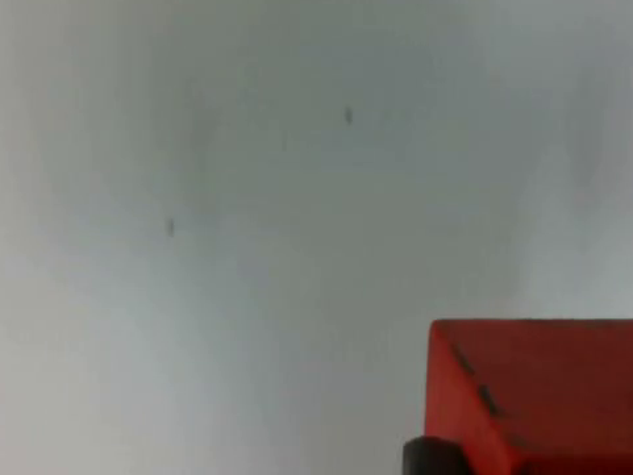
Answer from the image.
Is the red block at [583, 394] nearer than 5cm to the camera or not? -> No.
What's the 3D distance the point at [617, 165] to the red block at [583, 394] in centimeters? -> 12.8
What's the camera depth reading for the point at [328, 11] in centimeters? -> 21.0
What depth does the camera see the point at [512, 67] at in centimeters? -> 21.8
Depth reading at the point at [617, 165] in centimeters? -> 22.7
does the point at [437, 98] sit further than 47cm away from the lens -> No.
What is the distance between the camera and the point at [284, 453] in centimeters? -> 23.6
